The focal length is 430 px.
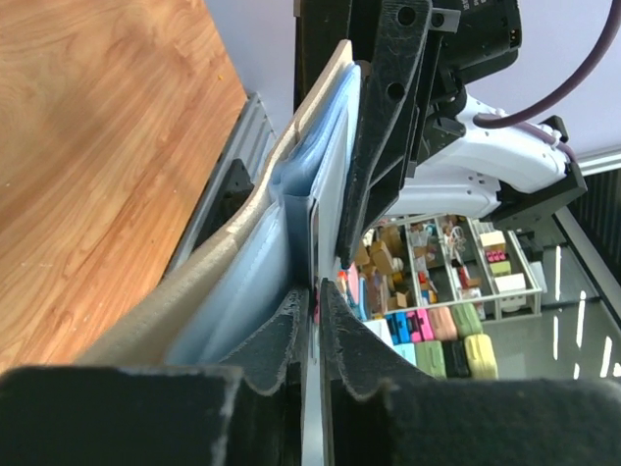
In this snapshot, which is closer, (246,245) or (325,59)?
(246,245)

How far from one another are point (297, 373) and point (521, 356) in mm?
5035

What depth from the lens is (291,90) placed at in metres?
0.738

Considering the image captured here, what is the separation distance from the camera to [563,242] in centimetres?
471.8

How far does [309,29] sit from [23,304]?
0.221 m

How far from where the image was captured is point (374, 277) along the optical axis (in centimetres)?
461.7

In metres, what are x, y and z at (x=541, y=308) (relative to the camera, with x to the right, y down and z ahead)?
(2.509, 0.822, 4.528)

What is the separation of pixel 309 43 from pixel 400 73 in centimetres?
4.3

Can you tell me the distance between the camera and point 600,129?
732 millimetres

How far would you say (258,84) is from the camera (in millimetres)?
734

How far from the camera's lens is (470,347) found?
3957mm

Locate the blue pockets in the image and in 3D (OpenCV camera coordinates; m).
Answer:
(279,252), at (-0.008, 0.005, 0.113)

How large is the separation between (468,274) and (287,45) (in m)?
4.434

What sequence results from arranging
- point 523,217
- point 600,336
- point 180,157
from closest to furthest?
point 180,157 < point 523,217 < point 600,336

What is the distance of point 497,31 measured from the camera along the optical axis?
25.8 centimetres

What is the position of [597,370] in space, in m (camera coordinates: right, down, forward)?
(2.848, 1.361, 4.087)

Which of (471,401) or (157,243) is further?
(157,243)

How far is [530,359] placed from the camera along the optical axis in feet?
14.292
